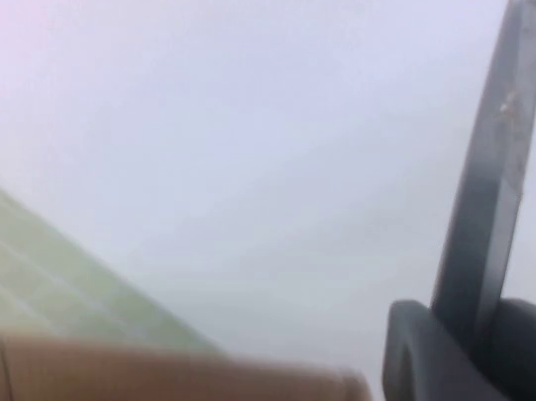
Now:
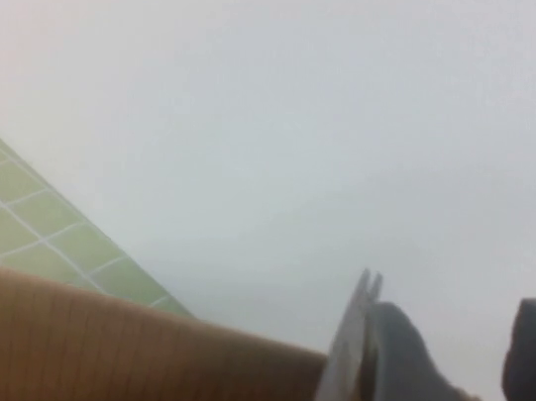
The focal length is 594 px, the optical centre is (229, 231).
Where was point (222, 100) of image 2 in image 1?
[170, 161]
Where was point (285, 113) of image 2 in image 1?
[215, 169]
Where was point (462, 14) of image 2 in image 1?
[310, 102]
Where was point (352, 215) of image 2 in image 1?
[275, 238]
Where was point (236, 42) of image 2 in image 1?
[170, 120]
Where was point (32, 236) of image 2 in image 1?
[46, 281]
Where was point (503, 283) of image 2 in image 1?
[378, 276]
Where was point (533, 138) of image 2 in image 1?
[371, 180]
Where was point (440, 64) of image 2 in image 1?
[305, 134]
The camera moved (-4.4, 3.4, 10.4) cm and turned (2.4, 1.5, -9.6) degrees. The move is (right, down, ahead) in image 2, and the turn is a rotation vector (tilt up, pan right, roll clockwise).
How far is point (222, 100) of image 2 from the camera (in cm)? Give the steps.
In image 1: (170, 161)
Lens distortion: small
With the camera's turn undone = (170, 161) rotated by (-2.4, -1.5, 9.6) degrees = (165, 176)
Parallax in y = 176 - 100 = 76 px
Pixels from centre = 176 - 231 = -55 px
Depth = (focal length * move down - pixels from centre * move ahead) / parallax = (594 * 3.4 - (-55) * 10.4) / 76 = (2019.6 - (-572)) / 76 = 2591.6 / 76 = 34.1 cm
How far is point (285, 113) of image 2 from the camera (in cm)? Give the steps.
In image 1: (215, 169)
Lens distortion: small
With the camera's turn undone = (215, 169) rotated by (-2.4, -1.5, 9.6) degrees = (208, 191)
Parallax in y = 191 - 113 = 78 px
Pixels from centre = 191 - 231 = -40 px
Depth = (focal length * move down - pixels from centre * move ahead) / parallax = (594 * 3.4 - (-40) * 10.4) / 78 = (2019.6 - (-416)) / 78 = 2435.6 / 78 = 31.2 cm
